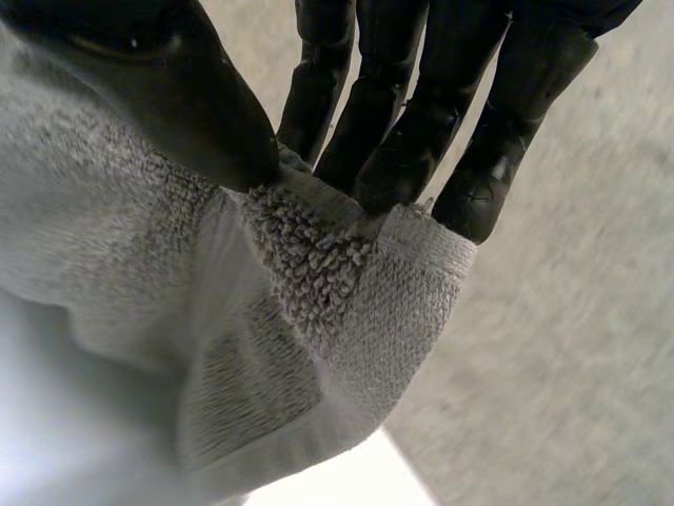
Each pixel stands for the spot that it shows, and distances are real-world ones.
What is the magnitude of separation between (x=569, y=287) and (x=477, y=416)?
0.236m

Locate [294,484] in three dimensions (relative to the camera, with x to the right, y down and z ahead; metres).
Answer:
(-0.041, 0.250, 0.439)

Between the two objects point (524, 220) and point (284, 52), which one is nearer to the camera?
point (524, 220)

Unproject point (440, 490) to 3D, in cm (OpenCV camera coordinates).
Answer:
(16.8, 37.6, 64.2)

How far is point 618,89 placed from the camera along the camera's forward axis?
58.0 cm

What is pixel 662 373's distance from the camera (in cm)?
54.4

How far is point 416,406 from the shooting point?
66.4cm

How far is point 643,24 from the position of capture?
0.573 m

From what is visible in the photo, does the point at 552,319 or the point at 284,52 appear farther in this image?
the point at 284,52

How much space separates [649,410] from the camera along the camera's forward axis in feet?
1.798

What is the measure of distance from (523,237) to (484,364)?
7.86 inches

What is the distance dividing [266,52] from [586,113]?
570mm

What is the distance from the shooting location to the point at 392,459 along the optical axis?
2.086ft

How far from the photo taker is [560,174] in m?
0.603

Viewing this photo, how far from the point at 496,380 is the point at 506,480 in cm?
14.6

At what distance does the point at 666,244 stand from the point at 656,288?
0.199 ft

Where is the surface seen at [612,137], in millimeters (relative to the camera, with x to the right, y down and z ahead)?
(394, -158, 580)

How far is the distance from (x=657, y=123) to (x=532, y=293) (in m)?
0.284

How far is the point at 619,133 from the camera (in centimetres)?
57.7

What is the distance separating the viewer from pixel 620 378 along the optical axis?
0.562 meters
